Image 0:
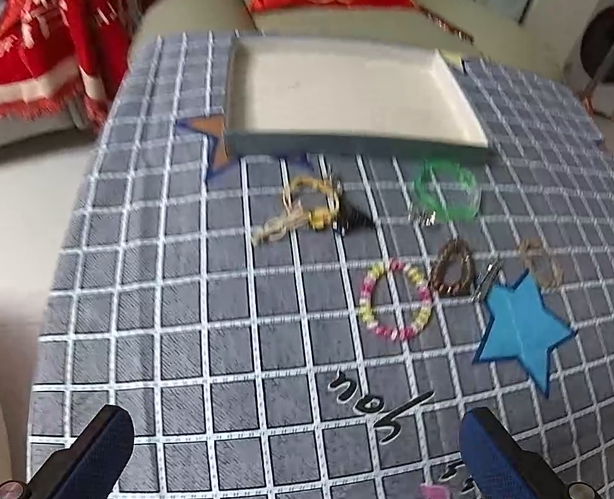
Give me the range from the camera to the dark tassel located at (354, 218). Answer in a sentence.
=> The estimated depth of the dark tassel located at (354, 218) from the camera is 35.5 cm.
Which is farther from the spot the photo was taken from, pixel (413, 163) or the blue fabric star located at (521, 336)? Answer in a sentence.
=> Of the pair pixel (413, 163) and the blue fabric star located at (521, 336), the one farther out is pixel (413, 163).
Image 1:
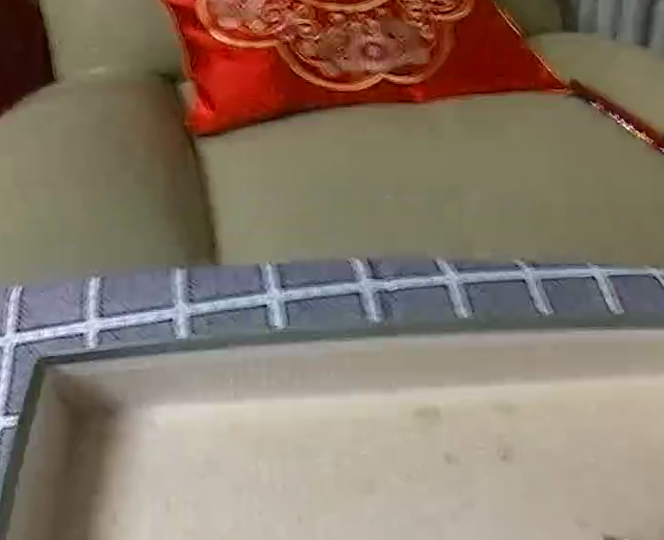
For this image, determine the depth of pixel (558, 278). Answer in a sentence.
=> Pixel (558, 278) appears at a camera distance of 26.7 cm.
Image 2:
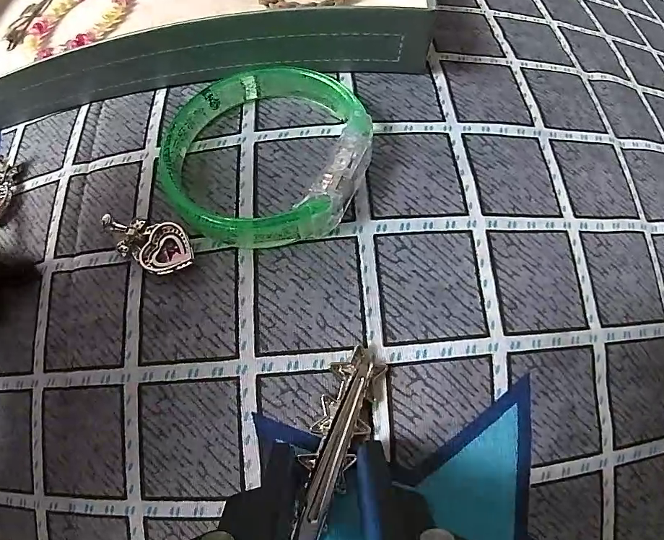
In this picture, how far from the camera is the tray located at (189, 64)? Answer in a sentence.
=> Looking through the camera, the tray located at (189, 64) is about 16.1 cm away.
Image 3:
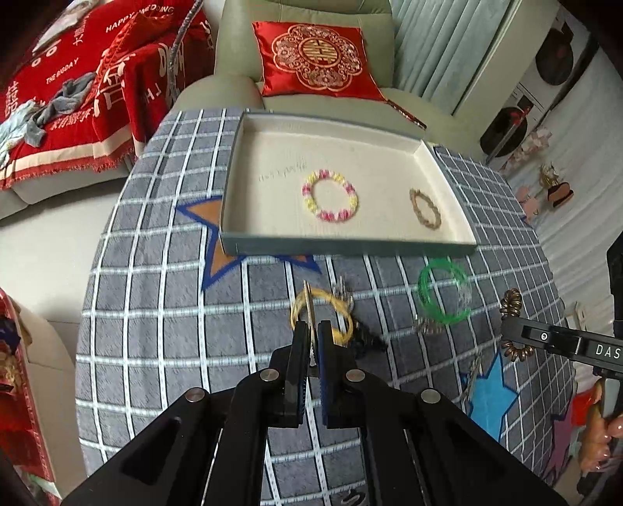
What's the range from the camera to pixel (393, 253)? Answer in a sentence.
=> From the viewpoint of this photo, pixel (393, 253) is 23.7 cm away.
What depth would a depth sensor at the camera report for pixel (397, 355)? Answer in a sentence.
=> The depth at pixel (397, 355) is 19.7 cm.
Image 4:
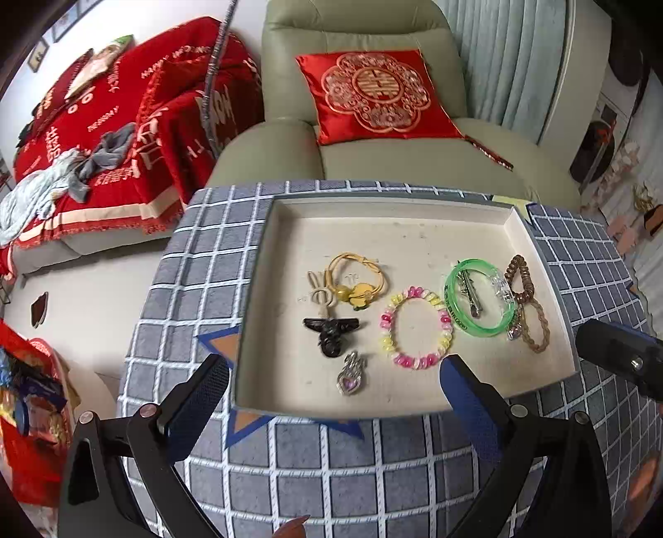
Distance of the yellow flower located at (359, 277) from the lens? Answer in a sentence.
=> The yellow flower located at (359, 277) sits 23.3 cm from the camera.
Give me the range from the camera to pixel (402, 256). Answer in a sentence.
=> The range from the camera to pixel (402, 256) is 24.5 cm.
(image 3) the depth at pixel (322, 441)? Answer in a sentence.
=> From the lens, pixel (322, 441) is about 15.2 cm away.
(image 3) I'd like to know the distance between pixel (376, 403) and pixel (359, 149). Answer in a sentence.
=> The straight-line distance between pixel (376, 403) and pixel (359, 149) is 33.8 cm.
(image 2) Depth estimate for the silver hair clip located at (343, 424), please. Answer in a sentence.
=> The image puts the silver hair clip located at (343, 424) at a depth of 12.2 cm.
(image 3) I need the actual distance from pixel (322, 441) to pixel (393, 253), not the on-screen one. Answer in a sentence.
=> The Euclidean distance from pixel (322, 441) to pixel (393, 253) measures 18.9 cm.
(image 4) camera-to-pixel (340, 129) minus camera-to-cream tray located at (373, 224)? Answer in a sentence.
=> The depth of pixel (340, 129) exceeds that of the cream tray located at (373, 224) by 30.1 cm.
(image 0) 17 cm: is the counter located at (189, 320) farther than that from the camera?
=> yes
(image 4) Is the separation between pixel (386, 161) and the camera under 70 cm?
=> yes
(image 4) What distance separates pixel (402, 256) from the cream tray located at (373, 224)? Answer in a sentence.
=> The Euclidean distance from pixel (402, 256) to the cream tray located at (373, 224) measures 5.3 cm.
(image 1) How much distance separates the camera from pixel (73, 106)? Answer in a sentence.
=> Pixel (73, 106) is at a depth of 54.2 cm.
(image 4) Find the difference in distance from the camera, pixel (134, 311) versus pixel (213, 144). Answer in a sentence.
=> How much farther pixel (134, 311) is than pixel (213, 144) from the camera: 31.6 cm.
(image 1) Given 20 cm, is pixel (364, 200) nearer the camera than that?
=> no
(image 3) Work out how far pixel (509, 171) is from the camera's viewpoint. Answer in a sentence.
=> Pixel (509, 171) appears at a camera distance of 147.6 cm.
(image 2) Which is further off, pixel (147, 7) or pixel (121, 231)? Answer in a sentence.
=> For pixel (147, 7) versus pixel (121, 231), the deeper object is pixel (147, 7).
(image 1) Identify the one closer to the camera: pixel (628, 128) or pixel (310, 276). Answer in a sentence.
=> Looking at pixel (628, 128) and pixel (310, 276), the camera sits closer to pixel (310, 276).
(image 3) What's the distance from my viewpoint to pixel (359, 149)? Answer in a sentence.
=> Relative to the camera, pixel (359, 149) sits at a depth of 32.1 cm.
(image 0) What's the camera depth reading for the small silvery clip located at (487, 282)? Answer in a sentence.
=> The distance from the camera to the small silvery clip located at (487, 282) is 33.7 cm.
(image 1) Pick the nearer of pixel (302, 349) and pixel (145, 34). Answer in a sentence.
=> Comparing pixel (302, 349) and pixel (145, 34), the smaller distance from the camera belongs to pixel (302, 349).
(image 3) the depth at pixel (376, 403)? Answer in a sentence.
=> In camera coordinates, pixel (376, 403) has a depth of 6.4 cm.
